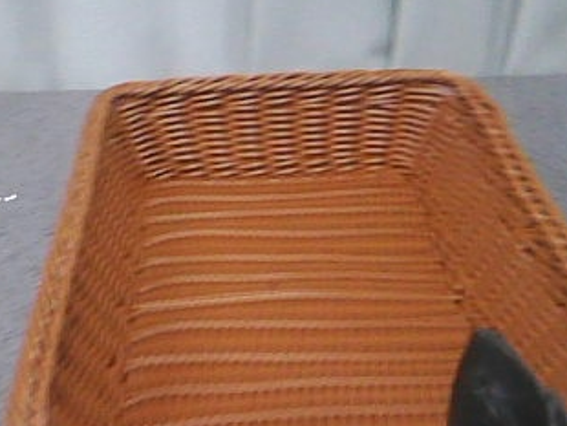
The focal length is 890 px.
What distance is the spot at <430, 86> from the camera at in centimeters? Number only.
Answer:
57.8
Is the spot at <267, 311> in excess of 75 cm from the lens?
Answer:
Nope.
What's nearer the camera in this picture, the spot at <277, 309> or the spot at <291, 55>?
Answer:
spot at <277, 309>
How far from the camera would you say the spot at <383, 205> is in centimeters? Number only.
Answer:
55.6
I want to know how far the spot at <337, 192> is from the camera. Report lengths in centimeters. Number only.
Answer:
56.9
Let me know the depth of the spot at <253, 229>. Report lengths in centimeters. Number only.
Answer:
53.1
The spot at <430, 86> from the spot at <277, 309>, distance in centimeters? Number only.
Answer:
19.7
